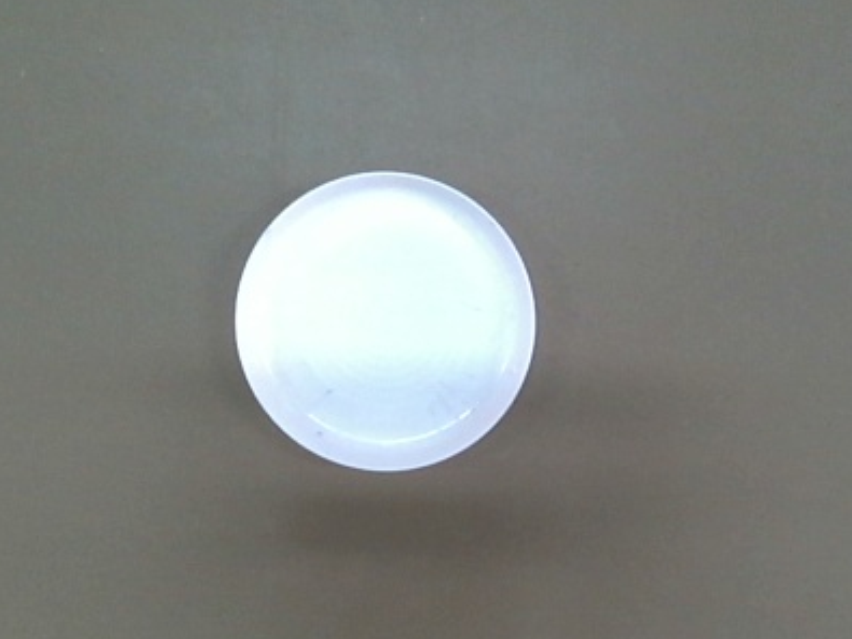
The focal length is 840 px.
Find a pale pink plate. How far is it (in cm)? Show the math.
Pixel: (382, 318)
Edges: (236, 322), (536, 322)
Size in the image = 536 - 236 = 300 px
Real size ~ 18.3 cm
Depth = focal length * real size / size in the image = 840 * 18.3 / 300 = 51.2 cm
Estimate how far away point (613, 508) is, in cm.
55.5
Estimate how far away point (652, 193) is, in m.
0.52
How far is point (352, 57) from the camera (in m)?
0.49
